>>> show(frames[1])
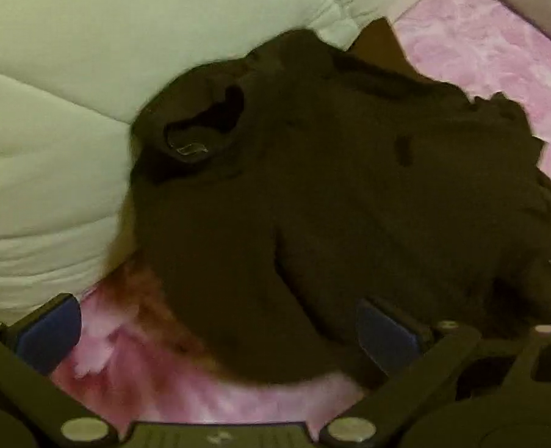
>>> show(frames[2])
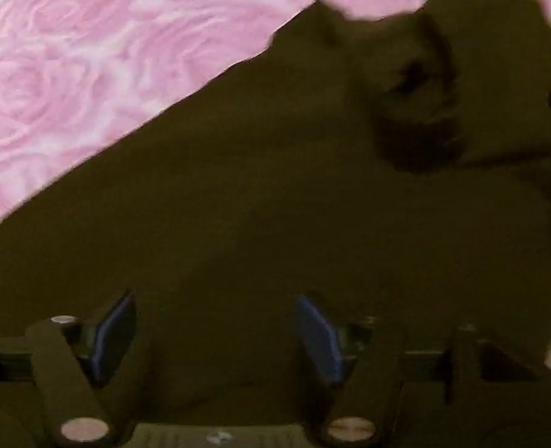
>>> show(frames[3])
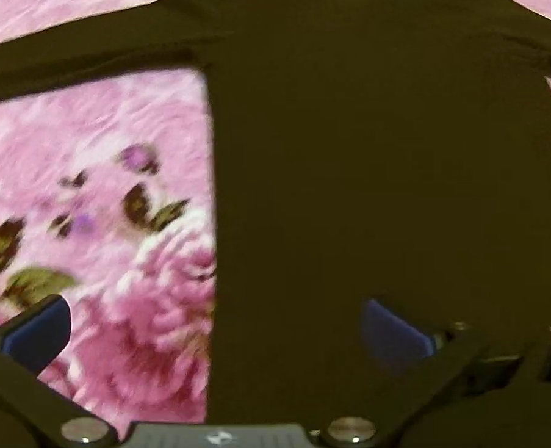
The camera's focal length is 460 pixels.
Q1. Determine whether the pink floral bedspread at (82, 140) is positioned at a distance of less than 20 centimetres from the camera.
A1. Nope.

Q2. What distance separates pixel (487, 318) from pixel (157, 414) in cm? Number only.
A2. 30.9

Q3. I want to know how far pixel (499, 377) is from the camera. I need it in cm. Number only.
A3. 8.5

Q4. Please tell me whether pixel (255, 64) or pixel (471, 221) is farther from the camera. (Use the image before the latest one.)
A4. pixel (255, 64)

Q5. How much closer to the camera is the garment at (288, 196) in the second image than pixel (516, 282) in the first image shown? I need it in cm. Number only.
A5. 6.0

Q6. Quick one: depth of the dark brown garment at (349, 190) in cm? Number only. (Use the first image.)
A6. 29.5

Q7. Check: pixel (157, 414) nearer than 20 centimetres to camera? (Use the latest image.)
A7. Nope.

